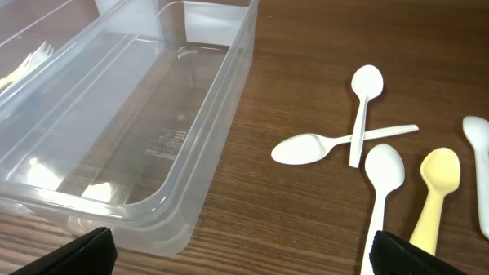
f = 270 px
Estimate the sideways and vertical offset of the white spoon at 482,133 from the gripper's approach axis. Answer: Right by 248 millimeters; down by 31 millimeters.
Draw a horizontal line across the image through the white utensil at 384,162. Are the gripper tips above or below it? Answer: Below.
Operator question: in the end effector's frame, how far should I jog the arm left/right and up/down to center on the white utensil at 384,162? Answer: Right by 136 millimeters; down by 50 millimeters.
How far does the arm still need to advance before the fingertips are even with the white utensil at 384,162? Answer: 154 millimeters.
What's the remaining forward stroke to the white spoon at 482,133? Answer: 183 millimeters.
